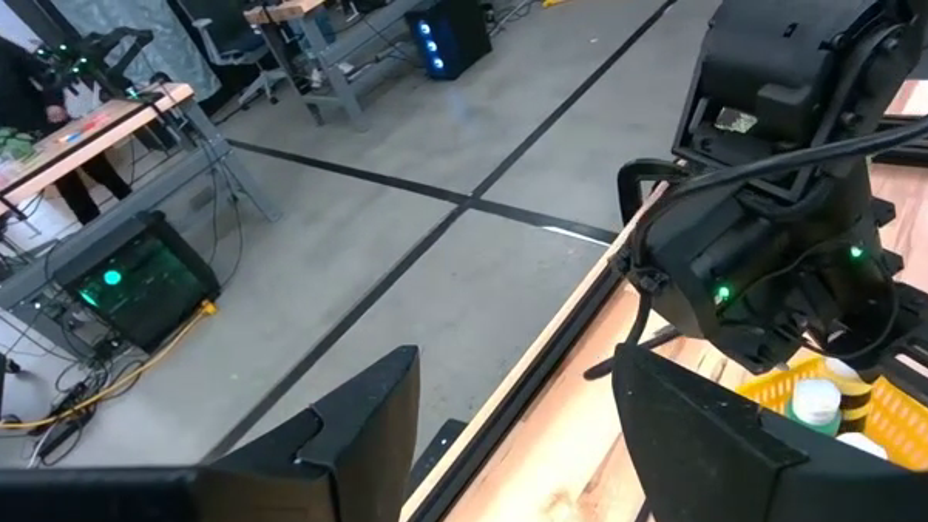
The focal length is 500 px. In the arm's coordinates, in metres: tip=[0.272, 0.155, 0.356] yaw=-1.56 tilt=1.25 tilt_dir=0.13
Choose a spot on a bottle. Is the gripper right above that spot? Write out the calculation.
Bottle: at (812, 403)
Going straight down, the gripper lands: below the image
Offset right in the image ≈ 0.139 m
Offset up in the image ≈ 0.136 m
Image right, in the arm's axes = (cos(yaw), sin(yaw)) = (cos(-1.56), sin(-1.56)) = (0.011, -1.000)
Image up, in the arm's axes = (-sin(yaw), cos(yaw)) = (1.000, 0.011)
Move = offset right * image right + offset up * image up = 0.139 * (0.011, -1.000) + 0.136 * (1.000, 0.011) = (0.138, -0.138) m
New position = tip + move = (0.272, 0.155) + (0.138, -0.138) = (0.410, 0.017) m
Distance to move = sqrt(0.138^2 + (-0.138)^2) = 0.195 m
Lined up (within 0.02 m)? 0.195 >= 0.02, so no
